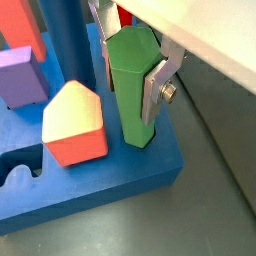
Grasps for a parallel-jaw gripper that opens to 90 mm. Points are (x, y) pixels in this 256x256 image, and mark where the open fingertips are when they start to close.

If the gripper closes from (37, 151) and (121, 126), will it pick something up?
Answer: Yes

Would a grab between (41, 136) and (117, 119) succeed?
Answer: Yes

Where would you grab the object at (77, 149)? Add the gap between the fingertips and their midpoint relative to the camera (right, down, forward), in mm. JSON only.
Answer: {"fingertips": [[42, 152], [110, 110]], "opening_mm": 78, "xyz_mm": [-51, 2, 168]}

